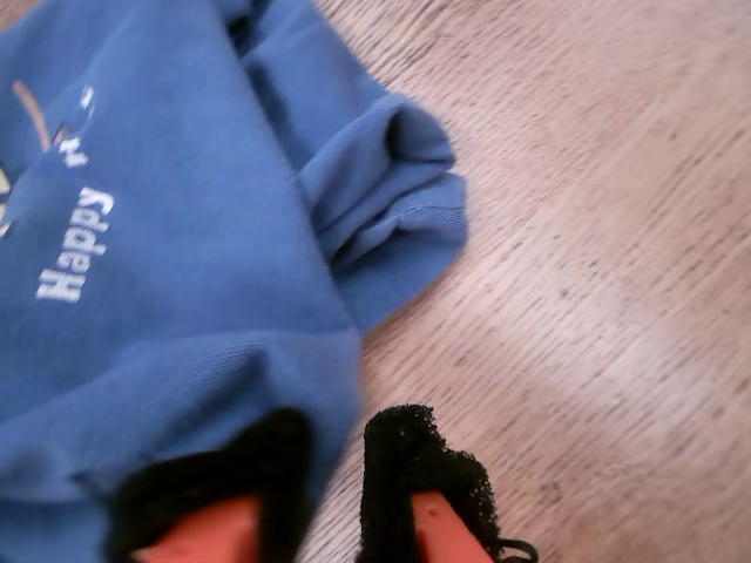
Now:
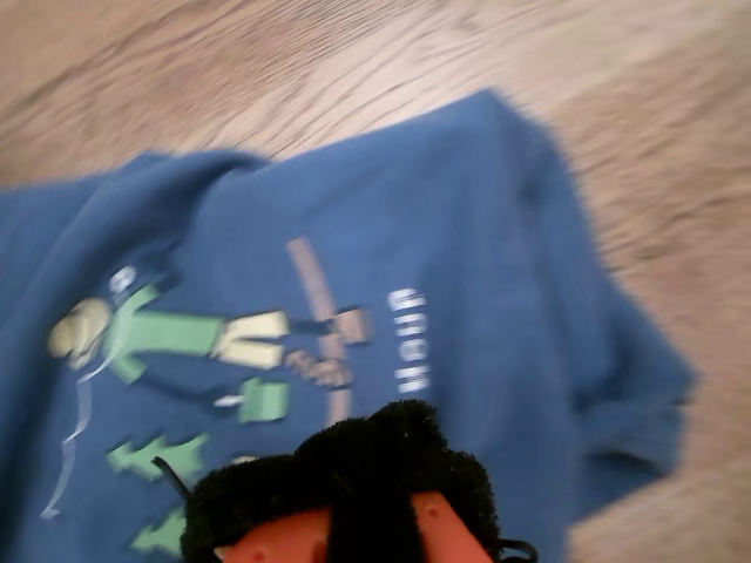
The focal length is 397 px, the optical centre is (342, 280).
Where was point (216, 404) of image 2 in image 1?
hidden
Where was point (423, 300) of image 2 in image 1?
moved
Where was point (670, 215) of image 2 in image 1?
[426, 14]
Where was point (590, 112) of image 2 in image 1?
out of view
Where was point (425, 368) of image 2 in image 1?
moved
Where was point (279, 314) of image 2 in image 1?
moved
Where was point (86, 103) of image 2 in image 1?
out of view
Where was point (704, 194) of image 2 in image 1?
out of view
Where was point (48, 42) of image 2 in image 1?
out of view
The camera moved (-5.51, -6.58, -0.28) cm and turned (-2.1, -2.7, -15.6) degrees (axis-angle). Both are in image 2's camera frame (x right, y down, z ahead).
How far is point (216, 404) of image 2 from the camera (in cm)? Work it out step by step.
Match in image 1: hidden, so can't triangulate
Depth by eye ≈ 15.5 cm
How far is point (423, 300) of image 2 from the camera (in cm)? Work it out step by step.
Match in image 1: it moved, so can't triangulate
Depth by eye ≈ 14.9 cm
